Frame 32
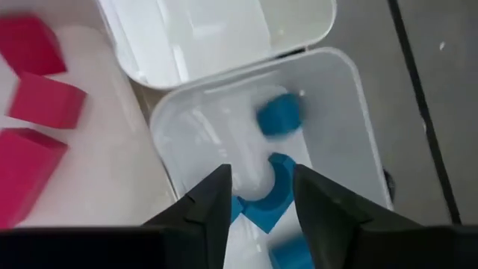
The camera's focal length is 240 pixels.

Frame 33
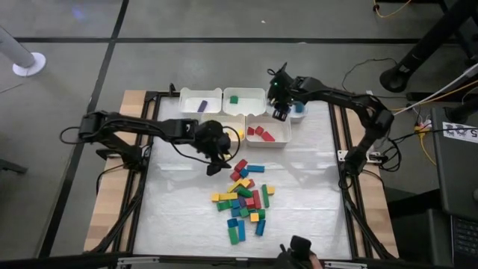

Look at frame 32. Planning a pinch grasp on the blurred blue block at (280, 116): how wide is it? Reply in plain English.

About 0.047m, judging by the image.

